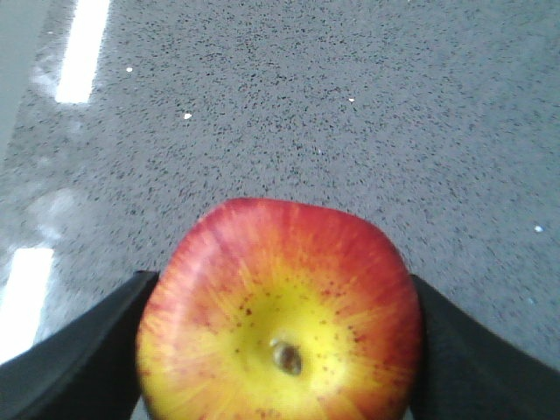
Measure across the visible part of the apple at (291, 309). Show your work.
Real size ≈ 6.4 cm
Opposite edges: (144, 309), (419, 309)
Apparent size = 419 − 144 = 275 px
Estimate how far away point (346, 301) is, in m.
0.09
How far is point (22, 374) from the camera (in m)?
0.07
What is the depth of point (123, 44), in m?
0.37
